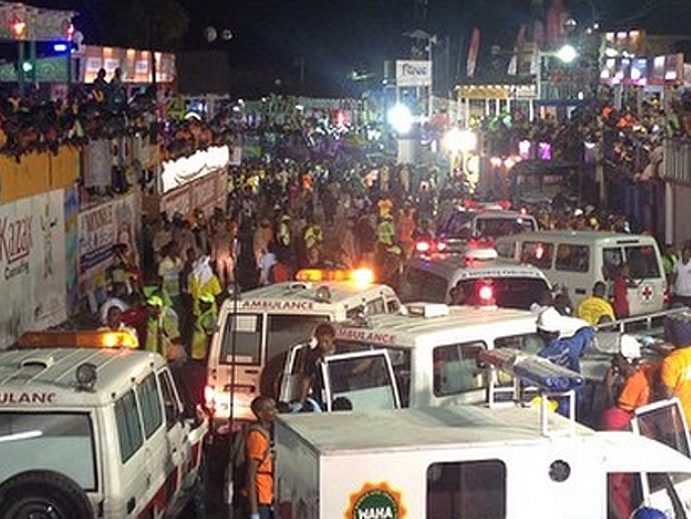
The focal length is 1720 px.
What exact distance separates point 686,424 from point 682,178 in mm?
23360

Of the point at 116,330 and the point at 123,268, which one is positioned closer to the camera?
the point at 116,330

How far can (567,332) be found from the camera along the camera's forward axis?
14691 mm

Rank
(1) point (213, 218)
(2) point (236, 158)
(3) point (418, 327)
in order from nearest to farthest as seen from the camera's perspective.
(3) point (418, 327) < (1) point (213, 218) < (2) point (236, 158)

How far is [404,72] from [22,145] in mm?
35933

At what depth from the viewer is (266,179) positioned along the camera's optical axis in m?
54.3

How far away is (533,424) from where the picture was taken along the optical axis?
10001mm

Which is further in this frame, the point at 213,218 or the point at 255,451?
the point at 213,218

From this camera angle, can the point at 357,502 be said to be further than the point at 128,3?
No

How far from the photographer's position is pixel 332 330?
558 inches

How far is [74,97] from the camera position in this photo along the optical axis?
41.2 metres

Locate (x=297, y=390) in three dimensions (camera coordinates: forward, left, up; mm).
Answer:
(14324, 404, -1091)

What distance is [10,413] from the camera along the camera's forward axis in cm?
1093

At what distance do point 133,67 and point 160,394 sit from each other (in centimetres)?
4456

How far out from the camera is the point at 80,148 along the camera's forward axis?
27922 millimetres

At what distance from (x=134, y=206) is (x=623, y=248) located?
12897 millimetres

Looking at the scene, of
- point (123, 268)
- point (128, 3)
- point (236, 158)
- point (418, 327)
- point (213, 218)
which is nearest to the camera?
point (418, 327)

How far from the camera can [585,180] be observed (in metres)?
44.4

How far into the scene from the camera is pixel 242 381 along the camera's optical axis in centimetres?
1627

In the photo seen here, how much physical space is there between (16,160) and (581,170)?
23.7 metres

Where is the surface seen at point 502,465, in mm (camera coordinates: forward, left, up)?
(9506, -875, -1146)

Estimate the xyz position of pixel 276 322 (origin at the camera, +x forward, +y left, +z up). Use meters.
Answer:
(16.09, 0.64, -0.59)

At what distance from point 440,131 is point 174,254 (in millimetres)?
44666
